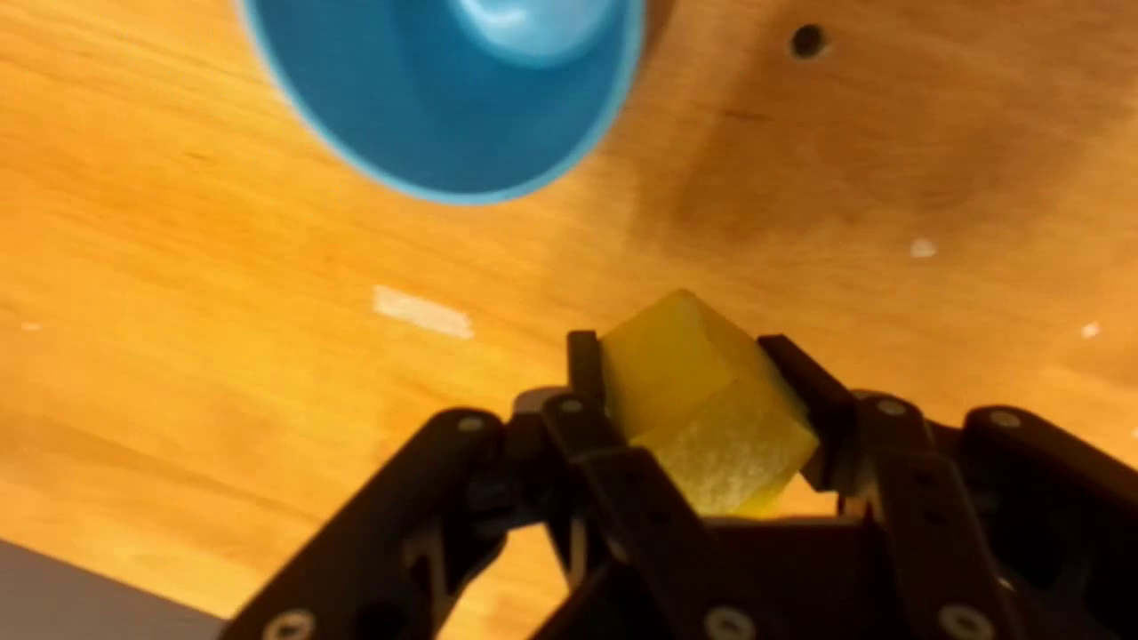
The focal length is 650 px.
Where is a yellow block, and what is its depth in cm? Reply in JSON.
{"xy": [710, 399], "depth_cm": 12.6}
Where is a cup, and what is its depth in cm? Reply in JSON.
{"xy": [462, 133], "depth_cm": 17.5}
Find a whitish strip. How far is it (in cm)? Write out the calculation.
Location: (422, 314)
Edges: (371, 297), (473, 329)
Apparent size = √((473 - 371)² + (329 - 297)²) = 107 px
True size ≈ 4.4 cm
Depth = focal length · true size / apparent size = 650 · 4.4 / 107 = 26.7 cm
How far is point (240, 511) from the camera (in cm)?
37.5
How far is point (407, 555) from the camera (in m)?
0.09
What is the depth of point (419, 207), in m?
0.24
